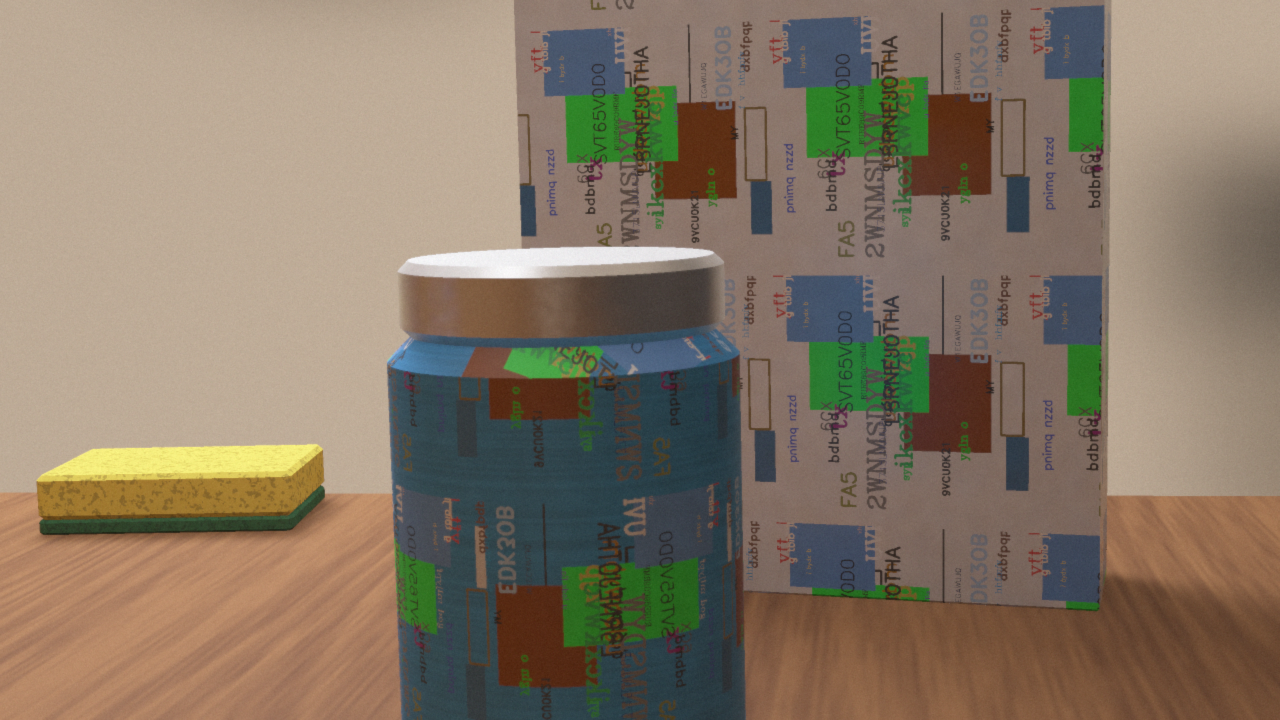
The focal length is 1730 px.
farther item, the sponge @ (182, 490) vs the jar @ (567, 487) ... sponge
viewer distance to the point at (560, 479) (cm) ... 32
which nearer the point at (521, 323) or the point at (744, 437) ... point at (521, 323)
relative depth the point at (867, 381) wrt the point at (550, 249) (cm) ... 19
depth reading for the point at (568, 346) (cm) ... 32
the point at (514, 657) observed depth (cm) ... 32
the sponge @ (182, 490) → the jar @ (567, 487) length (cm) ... 41
